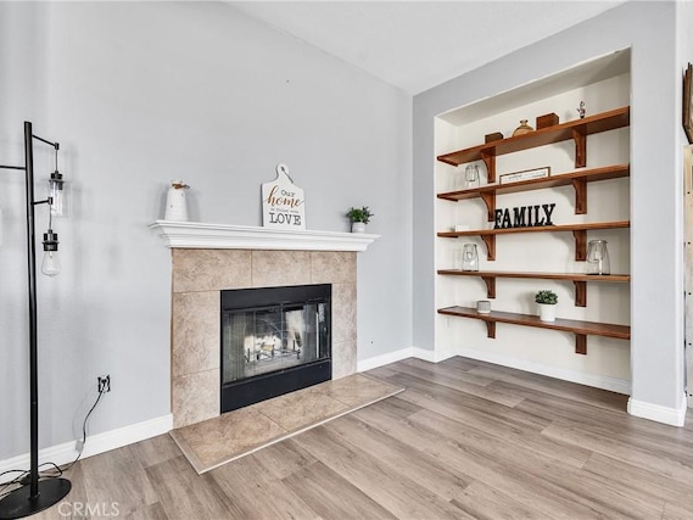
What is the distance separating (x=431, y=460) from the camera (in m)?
1.78

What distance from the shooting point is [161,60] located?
206 centimetres

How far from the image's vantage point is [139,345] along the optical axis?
1975mm

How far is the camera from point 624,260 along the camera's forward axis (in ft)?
8.75

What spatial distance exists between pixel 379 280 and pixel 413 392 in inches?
41.7

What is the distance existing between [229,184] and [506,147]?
2.38 metres

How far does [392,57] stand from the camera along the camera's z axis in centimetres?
297

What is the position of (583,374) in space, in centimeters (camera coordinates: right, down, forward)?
(189, 91, 284)

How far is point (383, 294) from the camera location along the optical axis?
11.0 ft

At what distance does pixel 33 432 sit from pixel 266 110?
2.21 metres

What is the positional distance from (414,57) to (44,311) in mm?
3071

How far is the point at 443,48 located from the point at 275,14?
132cm

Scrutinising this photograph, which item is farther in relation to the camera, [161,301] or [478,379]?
[478,379]

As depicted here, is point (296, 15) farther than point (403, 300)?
No

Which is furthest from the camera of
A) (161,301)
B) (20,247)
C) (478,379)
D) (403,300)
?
(403,300)

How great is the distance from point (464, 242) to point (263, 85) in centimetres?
239

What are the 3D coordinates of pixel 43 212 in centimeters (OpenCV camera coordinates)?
(-148, -23, 172)

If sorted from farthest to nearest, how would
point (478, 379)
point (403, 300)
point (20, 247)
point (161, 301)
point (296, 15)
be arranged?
point (403, 300) → point (478, 379) → point (296, 15) → point (161, 301) → point (20, 247)

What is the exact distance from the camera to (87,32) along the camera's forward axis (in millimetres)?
1822

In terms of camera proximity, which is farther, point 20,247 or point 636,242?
point 636,242

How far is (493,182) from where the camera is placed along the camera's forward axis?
10.9ft

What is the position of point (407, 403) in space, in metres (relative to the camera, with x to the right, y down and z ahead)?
(0.42, 1.00, 2.47)

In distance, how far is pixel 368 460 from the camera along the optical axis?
1.78m
